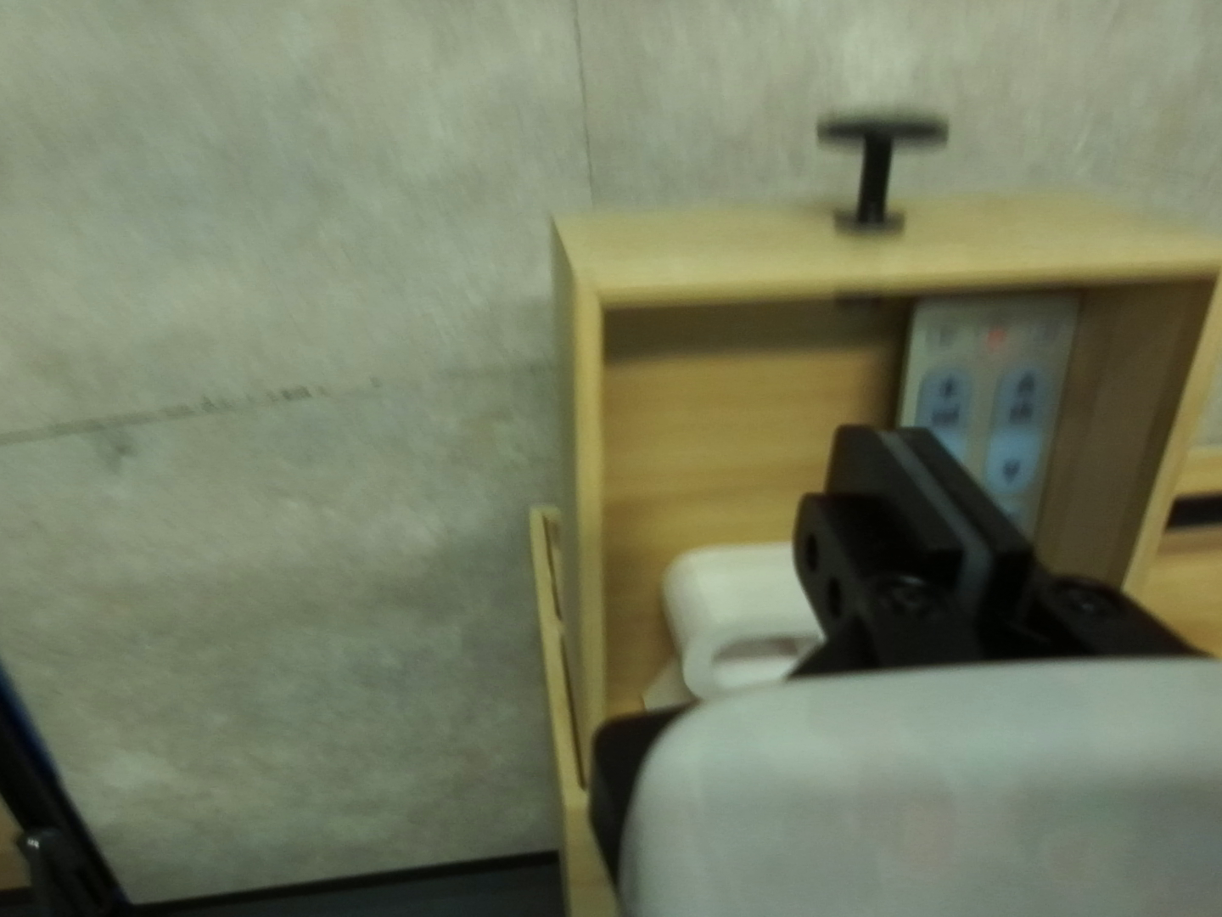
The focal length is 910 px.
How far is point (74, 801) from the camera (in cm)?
48.7
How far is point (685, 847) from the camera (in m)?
0.069
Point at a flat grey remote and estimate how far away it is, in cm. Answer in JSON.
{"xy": [989, 383], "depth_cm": 26.3}
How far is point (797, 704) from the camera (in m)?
0.079
